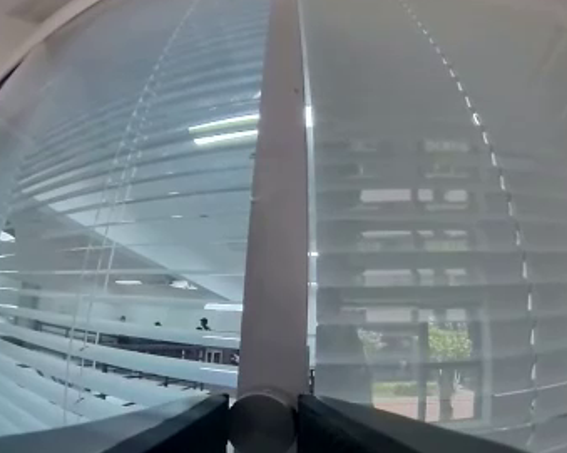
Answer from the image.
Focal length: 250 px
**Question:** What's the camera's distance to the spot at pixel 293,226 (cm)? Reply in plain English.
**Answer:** Its depth is about 12.3 centimeters.

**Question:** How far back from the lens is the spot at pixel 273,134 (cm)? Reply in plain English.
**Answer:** About 14.4 centimeters from the camera.

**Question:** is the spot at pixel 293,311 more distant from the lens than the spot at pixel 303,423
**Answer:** yes

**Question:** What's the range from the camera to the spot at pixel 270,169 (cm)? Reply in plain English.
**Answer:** The camera is 13.5 centimeters from the spot at pixel 270,169.

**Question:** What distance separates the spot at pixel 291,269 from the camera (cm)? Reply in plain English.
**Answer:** 11.6 centimeters.

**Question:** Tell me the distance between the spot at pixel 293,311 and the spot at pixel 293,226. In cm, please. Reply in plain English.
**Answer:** About 4.1 centimeters apart.

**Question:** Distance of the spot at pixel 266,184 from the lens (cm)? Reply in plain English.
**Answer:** Roughly 13.2 centimeters.

